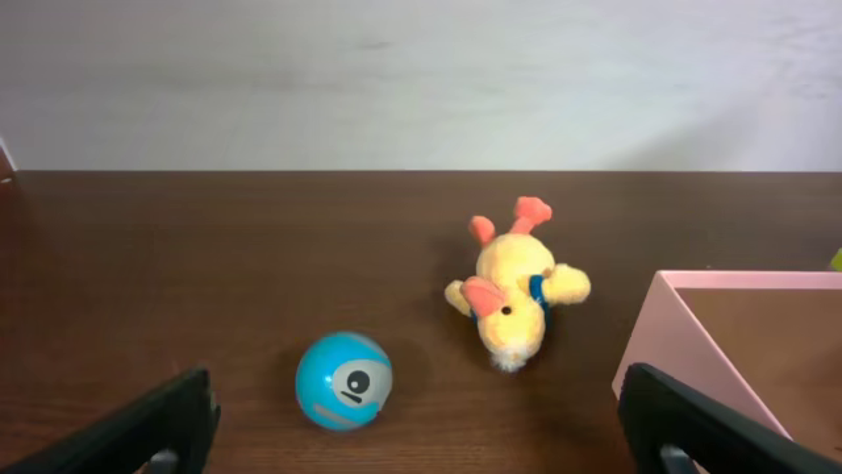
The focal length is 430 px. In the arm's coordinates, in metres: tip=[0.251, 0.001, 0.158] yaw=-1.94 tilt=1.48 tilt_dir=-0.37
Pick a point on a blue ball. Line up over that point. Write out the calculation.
Blue ball: pixel (344, 377)
Spot straight below the gripper: below the picture
Error right in the picture ≈ -0.041 m
Error up in the picture ≈ 0.100 m
Picture right, in the arm's axes = (cos(yaw), sin(yaw)) = (cos(-1.94), sin(-1.94)) = (-0.361, -0.933)
Picture up, in the arm's axes = (-sin(yaw), cos(yaw)) = (0.933, -0.361)
Move = error right × picture right + error up × picture up = -0.041 × (-0.361, -0.933) + 0.100 × (0.933, -0.361) = (0.108, 0.002) m
New position = tip + move = (0.251, 0.001) + (0.108, 0.002) = (0.359, 0.003) m
Distance to move = √(0.108² + 0.002²) = 0.108 m
Lined up before moving (within 0.02 m)? 0.108 ≥ 0.02, so no
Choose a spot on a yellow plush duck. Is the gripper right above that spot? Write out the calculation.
Yellow plush duck: pixel (507, 296)
Spot straight below the gripper: below the picture
Error right in the picture ≈ 0.064 m
Error up in the picture ≈ 0.180 m
Picture right, in the arm's axes = (cos(yaw), sin(yaw)) = (cos(-1.94), sin(-1.94)) = (-0.361, -0.933)
Picture up, in the arm's axes = (-sin(yaw), cos(yaw)) = (0.933, -0.361)
Move = error right × picture right + error up × picture up = 0.064 × (-0.361, -0.933) + 0.180 × (0.933, -0.361) = (0.145, -0.125) m
New position = tip + move = (0.251, 0.001) + (0.145, -0.125) = (0.396, -0.124) m
Distance to move = √(0.145² + (-0.125)²) = 0.191 m
Lined up (within 0.02 m)? 0.191 ≥ 0.02, so no
